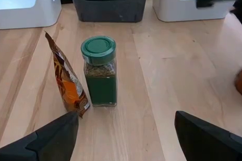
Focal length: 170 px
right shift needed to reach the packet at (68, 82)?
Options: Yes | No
No
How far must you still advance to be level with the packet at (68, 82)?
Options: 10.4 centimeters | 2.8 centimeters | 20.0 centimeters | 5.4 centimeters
10.4 centimeters
